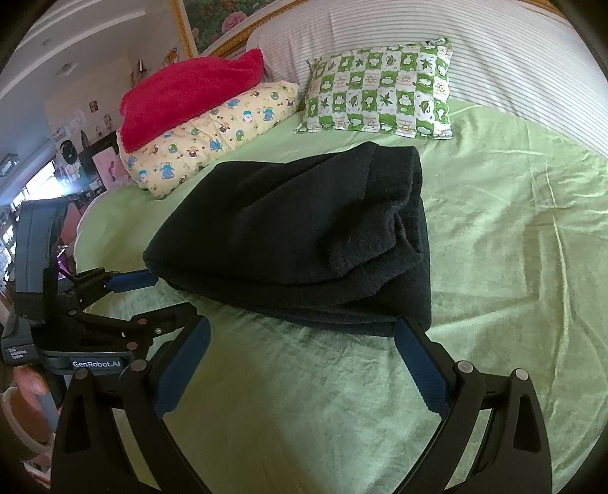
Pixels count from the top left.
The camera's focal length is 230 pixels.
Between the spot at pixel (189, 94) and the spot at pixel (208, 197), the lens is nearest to the spot at pixel (208, 197).
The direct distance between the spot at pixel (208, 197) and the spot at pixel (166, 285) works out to 109 millimeters.
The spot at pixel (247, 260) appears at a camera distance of 154 millimeters.
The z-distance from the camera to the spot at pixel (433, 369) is 70 millimeters.
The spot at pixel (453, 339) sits 123 millimeters from the camera.
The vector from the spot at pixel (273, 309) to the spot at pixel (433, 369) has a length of 111 millimeters.
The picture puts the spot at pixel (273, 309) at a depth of 156 millimeters.
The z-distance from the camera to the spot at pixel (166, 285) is 222 millimeters.
